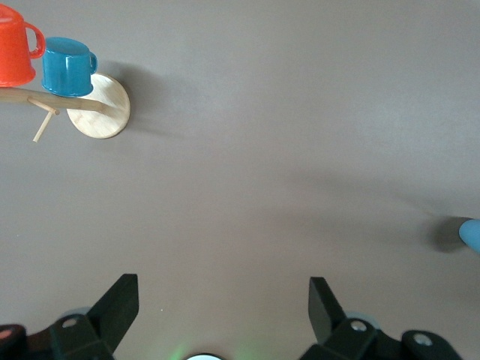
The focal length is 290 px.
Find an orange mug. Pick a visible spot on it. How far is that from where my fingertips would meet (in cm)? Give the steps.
Where the fingertips would meet: pixel (224, 293), depth ≈ 16.4 cm
Orange mug: pixel (17, 71), depth ≈ 34.2 cm
Ahead = object depth − fingertip depth = 34.2 − 16.4 = 17.8 cm
Right of the fingertips ≈ -25.6 cm
Down from the fingertips ≈ -19.4 cm
Straight-line distance = √(ahead² + right² + down²) = √(17.8² + (-25.6)² + (-19.4)²) = 36.7 cm
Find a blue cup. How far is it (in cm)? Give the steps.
Location: (69, 61)
Edge pixels: (64, 96), (73, 40)
Size in the image = √((73 − 64)² + (96 − 40)²) = 57 px
Real size ≈ 8.9 cm
Distance from the camera = focal length × real size / size in the image = 290 × 8.9 / 57 = 45.3 cm
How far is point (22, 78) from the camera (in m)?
0.349
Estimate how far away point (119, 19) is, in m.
0.570
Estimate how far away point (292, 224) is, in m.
0.641
